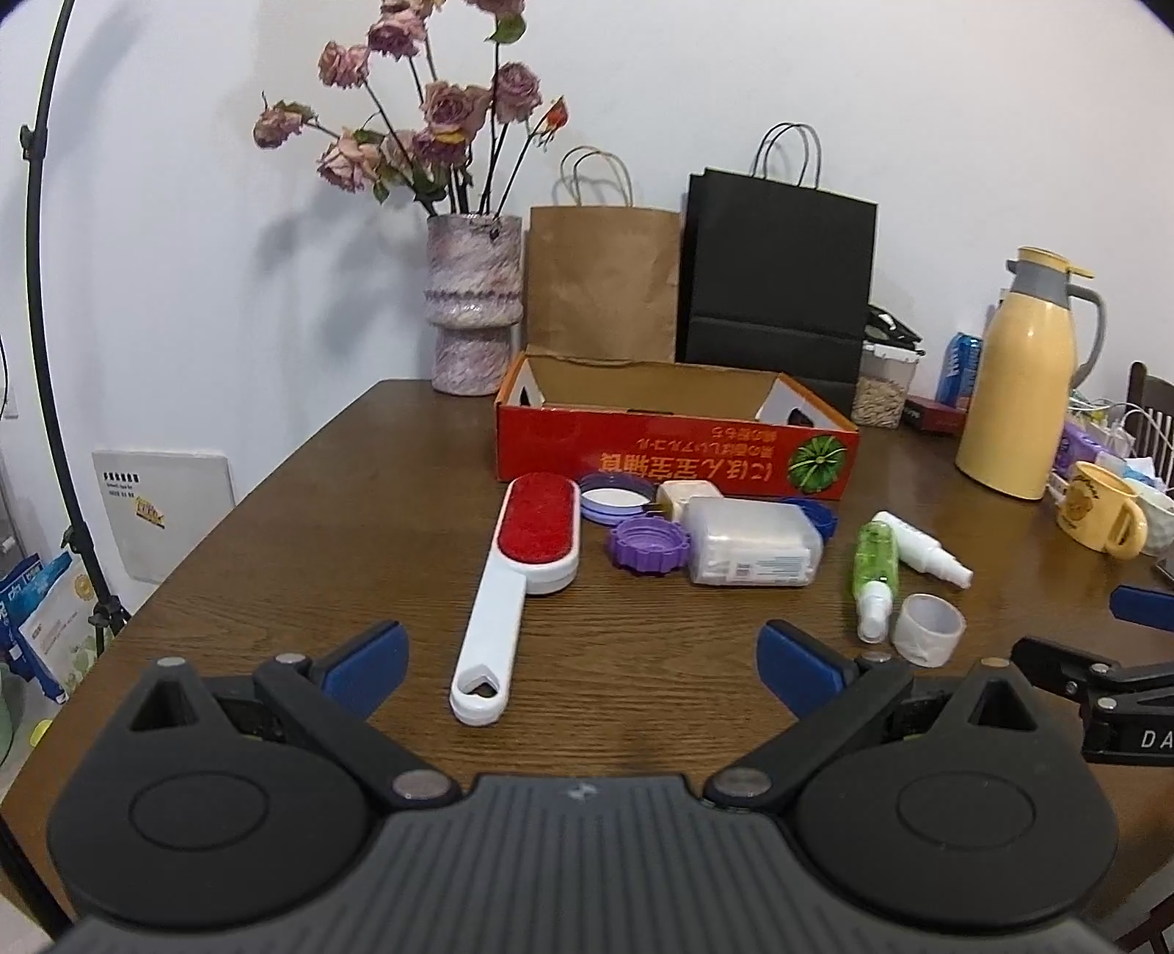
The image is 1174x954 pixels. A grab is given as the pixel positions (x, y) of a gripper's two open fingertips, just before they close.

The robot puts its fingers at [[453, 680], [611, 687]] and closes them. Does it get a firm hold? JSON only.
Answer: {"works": false, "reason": "off_balance"}

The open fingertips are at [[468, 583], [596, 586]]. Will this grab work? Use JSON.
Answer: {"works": true}

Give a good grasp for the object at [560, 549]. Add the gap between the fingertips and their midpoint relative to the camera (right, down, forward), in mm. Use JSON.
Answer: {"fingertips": [[471, 580], [594, 590]], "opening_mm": 76, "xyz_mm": [-32, 59, 331]}

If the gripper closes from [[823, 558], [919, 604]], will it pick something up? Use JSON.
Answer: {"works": true}

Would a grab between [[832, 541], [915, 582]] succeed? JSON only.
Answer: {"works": true}

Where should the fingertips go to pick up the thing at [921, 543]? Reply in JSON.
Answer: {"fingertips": [[825, 553], [916, 595]]}

